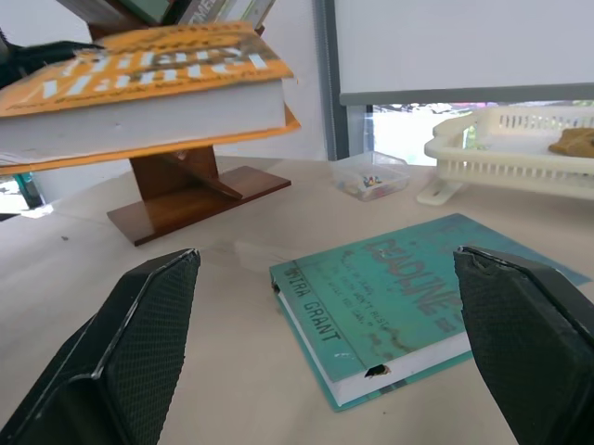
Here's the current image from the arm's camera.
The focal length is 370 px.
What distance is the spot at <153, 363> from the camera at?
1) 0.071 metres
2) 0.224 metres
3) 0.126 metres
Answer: 1
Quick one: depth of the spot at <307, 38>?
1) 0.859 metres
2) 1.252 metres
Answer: 1
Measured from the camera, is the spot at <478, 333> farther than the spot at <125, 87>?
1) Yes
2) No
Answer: 2
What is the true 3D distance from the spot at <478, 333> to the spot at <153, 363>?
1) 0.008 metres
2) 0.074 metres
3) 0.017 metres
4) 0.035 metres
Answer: 2
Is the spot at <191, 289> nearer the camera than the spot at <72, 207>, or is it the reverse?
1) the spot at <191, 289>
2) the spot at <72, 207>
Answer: 1
